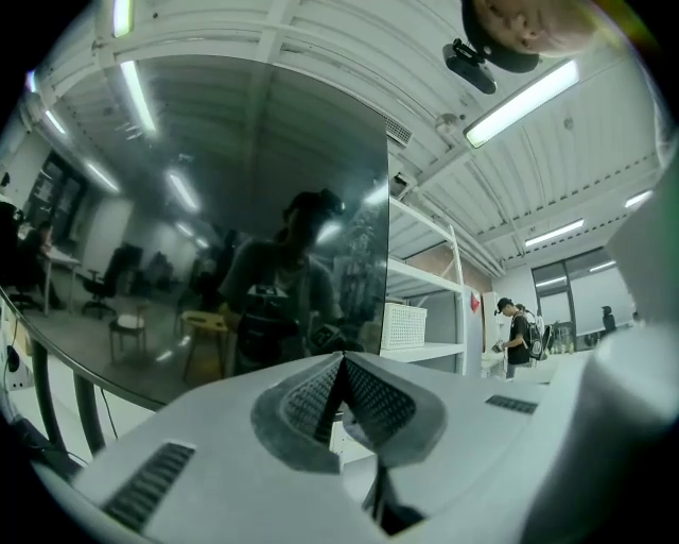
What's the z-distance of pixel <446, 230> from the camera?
199.8 centimeters.
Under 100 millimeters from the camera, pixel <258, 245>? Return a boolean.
false
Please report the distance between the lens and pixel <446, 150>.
Its depth is about 127.0 centimeters.
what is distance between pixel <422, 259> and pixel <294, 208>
The distance is about 219.5 centimeters.
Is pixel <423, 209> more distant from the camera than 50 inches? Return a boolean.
true
